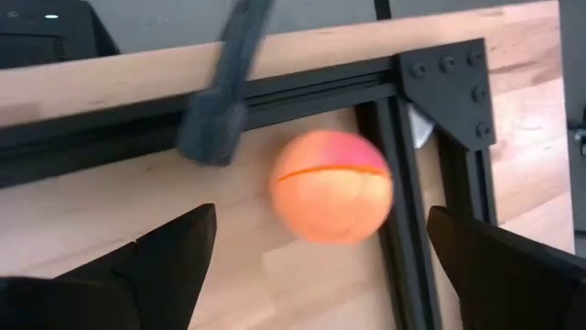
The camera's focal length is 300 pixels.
How far would the fingers have to move in a straight line to touch the ball? 13 millimeters
